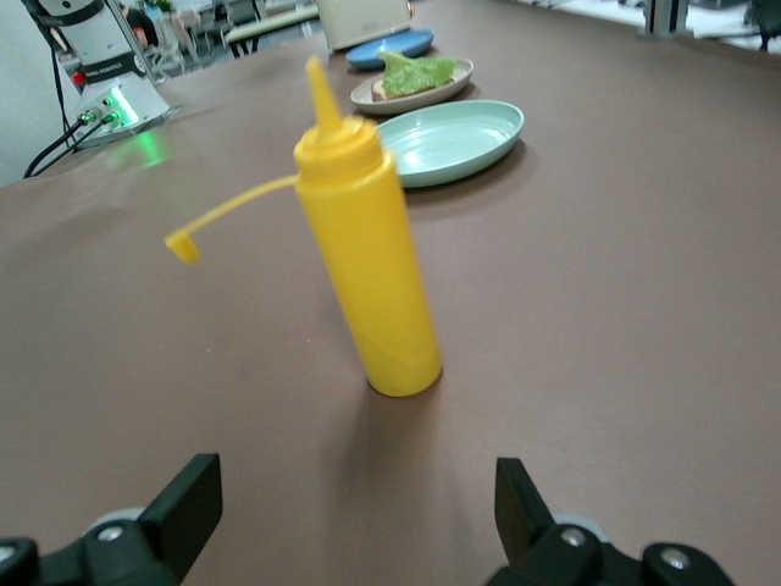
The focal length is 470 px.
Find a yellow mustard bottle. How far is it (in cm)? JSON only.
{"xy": [348, 186], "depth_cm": 19.6}
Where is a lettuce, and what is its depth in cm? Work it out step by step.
Pixel: (408, 76)
Endpoints: (384, 75), (454, 64)
Size in pixels = √((454 - 384)² + (75 - 64)²) = 71 px
True size ≈ 10.8 cm
Distance from the camera = focal length × true size / size in pixels = 470 × 10.8 / 71 = 71.5 cm
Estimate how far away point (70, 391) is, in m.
0.361
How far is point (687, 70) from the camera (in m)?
0.563
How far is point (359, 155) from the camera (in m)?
0.192
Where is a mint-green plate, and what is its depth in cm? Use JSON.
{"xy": [443, 143], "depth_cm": 55.0}
